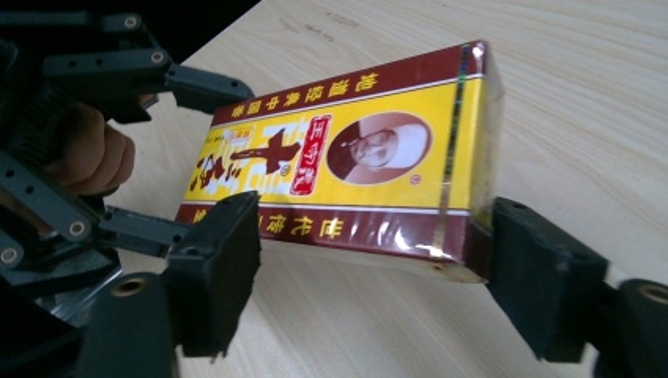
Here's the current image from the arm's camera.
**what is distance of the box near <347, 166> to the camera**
10.6 cm

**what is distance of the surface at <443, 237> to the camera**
8.4 cm

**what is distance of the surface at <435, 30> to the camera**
28.1 cm

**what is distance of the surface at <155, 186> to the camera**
30.9 cm

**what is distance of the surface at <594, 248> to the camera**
16.4 cm

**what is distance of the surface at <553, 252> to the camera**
6.7 cm

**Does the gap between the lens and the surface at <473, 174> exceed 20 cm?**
no

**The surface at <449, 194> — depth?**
8.5 cm

